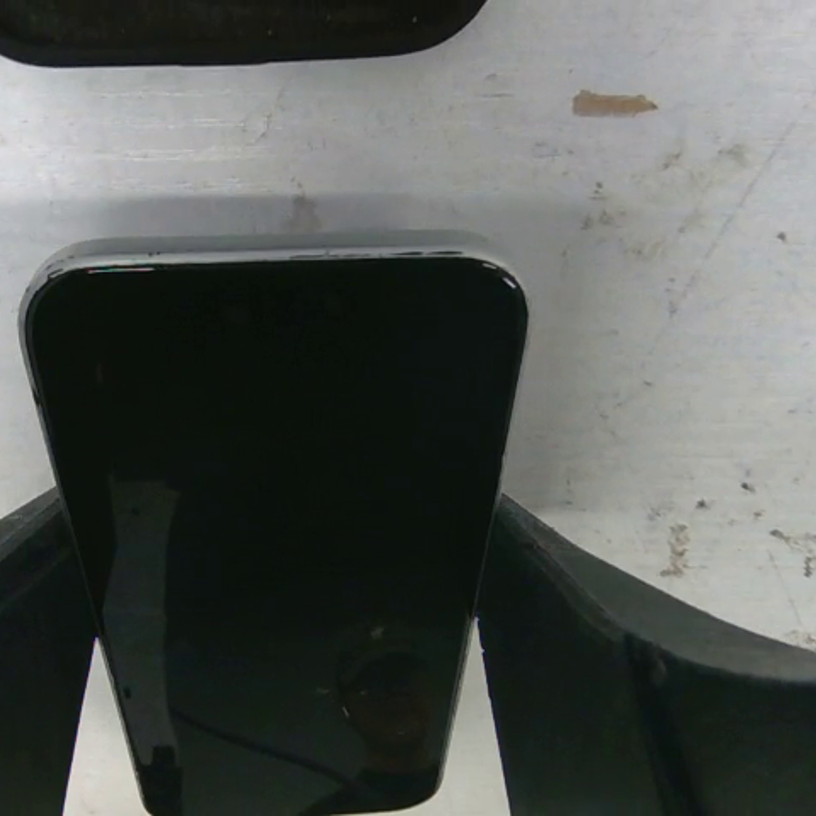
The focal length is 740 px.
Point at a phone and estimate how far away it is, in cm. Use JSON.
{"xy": [272, 378], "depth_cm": 10.7}
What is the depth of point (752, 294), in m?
0.126
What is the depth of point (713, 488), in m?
0.149
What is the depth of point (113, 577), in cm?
12.7
